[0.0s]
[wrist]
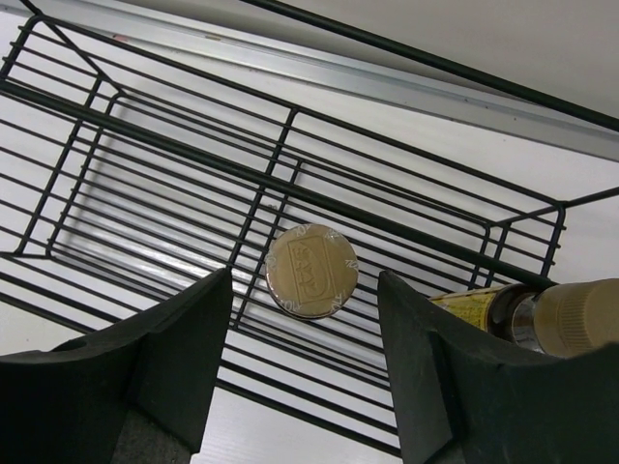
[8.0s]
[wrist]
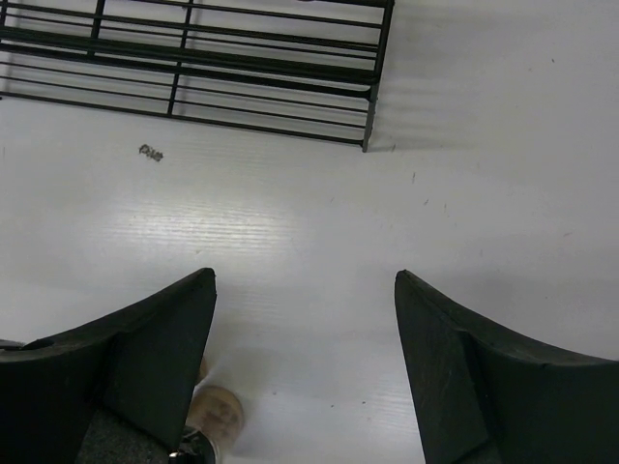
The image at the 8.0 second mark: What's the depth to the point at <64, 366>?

6.2 centimeters.

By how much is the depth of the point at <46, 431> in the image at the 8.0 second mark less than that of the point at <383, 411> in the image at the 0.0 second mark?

32.4 centimeters.

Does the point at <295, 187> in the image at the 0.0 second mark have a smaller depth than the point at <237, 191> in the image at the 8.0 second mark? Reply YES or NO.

YES.

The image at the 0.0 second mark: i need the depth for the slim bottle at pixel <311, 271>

11.2 centimeters.

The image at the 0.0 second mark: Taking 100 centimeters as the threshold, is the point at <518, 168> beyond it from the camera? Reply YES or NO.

NO.

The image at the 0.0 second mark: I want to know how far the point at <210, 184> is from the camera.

41.1 centimeters.

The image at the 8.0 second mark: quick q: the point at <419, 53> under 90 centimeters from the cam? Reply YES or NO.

YES.

